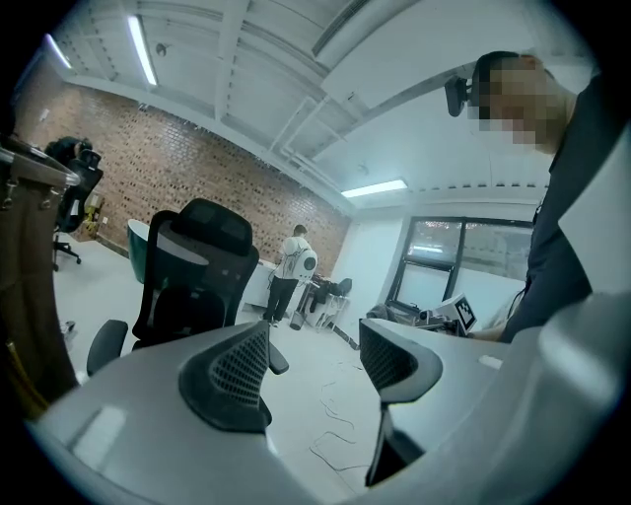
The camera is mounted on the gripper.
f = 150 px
Operator: closer one? the spot at pixel (391, 177) / the chair @ (189, 287)
1: the chair @ (189, 287)
2: the spot at pixel (391, 177)
Robot: 1
Operator: closer one? the spot at pixel (359, 198) / the spot at pixel (224, 181)
1: the spot at pixel (359, 198)
2: the spot at pixel (224, 181)
Robot: 2
Operator: closer one? the spot at pixel (343, 159) / the spot at pixel (326, 318)
1: the spot at pixel (343, 159)
2: the spot at pixel (326, 318)
Robot: 1
Operator: closer one? the spot at pixel (350, 204) / the spot at pixel (287, 129)
1: the spot at pixel (350, 204)
2: the spot at pixel (287, 129)
Robot: 2
